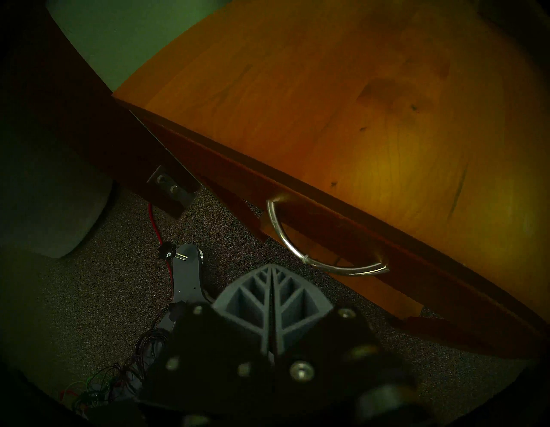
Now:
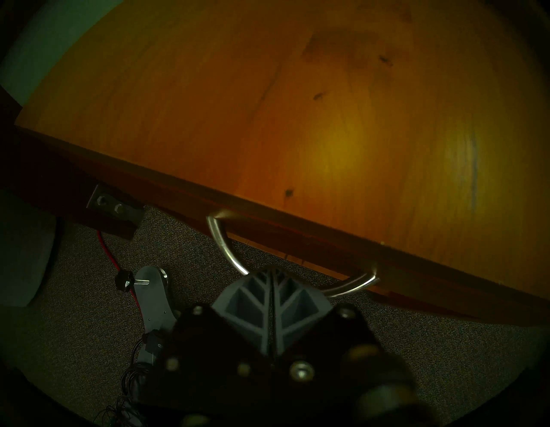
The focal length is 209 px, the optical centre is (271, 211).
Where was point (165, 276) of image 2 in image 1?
[201, 256]
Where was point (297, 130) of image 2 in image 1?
[345, 148]
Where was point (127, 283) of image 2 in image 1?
[168, 255]
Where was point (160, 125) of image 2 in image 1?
[258, 131]
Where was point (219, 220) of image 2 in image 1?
[276, 203]
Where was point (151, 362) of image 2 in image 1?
[171, 330]
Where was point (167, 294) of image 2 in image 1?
[200, 272]
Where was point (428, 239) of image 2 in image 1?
[413, 224]
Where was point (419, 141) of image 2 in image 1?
[422, 166]
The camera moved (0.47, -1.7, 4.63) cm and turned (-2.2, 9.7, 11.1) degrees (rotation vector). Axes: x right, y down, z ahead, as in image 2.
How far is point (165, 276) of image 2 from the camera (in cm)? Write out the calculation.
In image 1: (201, 256)
Lens distortion: small
Without the rotation = (201, 256) rotated by (2.2, -9.7, -11.1) degrees = (170, 268)
Shift in y = 268 - 276 = -8 px, too small to triangulate
Estimated depth ~ 62.5 cm
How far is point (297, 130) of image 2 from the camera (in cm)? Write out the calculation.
In image 1: (345, 148)
Lens distortion: small
Without the rotation = (345, 148) rotated by (2.2, -9.7, -11.1) degrees = (294, 132)
Shift in x = 294 - 297 = -3 px, too small to triangulate
Estimated depth ~ 7.2 cm
